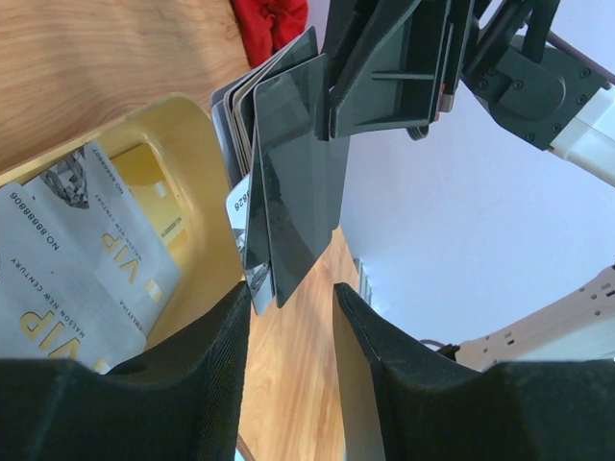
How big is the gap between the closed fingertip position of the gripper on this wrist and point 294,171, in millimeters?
41

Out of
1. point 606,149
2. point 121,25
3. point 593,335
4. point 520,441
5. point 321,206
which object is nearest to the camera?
point 520,441

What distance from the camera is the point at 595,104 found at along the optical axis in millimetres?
289

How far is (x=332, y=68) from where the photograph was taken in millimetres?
173

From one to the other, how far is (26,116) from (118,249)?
0.222 feet

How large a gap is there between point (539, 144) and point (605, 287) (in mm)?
207

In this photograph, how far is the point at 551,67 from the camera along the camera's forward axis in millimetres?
278

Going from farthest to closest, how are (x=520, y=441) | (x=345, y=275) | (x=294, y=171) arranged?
(x=345, y=275) → (x=294, y=171) → (x=520, y=441)

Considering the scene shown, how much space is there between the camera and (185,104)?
8.63 inches

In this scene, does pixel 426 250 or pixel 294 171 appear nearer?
pixel 294 171

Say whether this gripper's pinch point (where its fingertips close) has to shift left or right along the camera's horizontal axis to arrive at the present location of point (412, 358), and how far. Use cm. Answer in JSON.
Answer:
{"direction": "right", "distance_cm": 2.5}

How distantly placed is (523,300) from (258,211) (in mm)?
785

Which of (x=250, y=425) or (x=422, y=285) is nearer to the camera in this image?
(x=250, y=425)

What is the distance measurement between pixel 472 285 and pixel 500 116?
1.836 feet

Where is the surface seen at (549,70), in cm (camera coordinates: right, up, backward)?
(15.9, 10.6, -27.6)

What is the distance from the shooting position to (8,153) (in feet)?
0.52

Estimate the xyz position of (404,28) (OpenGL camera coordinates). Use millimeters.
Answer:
(47, 99, -203)

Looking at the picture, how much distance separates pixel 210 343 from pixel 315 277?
16.28 inches

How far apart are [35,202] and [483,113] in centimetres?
63.4

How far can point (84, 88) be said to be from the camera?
207 mm

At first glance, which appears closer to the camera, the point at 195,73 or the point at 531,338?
the point at 195,73

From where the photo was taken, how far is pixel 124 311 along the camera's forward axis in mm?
182

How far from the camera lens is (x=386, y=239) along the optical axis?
76.9 cm

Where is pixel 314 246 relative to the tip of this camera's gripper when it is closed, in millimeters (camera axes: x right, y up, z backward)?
(8, 13, -32)

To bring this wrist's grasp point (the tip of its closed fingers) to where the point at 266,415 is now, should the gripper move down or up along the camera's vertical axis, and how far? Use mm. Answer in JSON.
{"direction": "down", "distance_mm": 116}

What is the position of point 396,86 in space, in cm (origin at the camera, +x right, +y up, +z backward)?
(4.5, 7.3, -21.2)

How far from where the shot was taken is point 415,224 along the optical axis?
29.32 inches
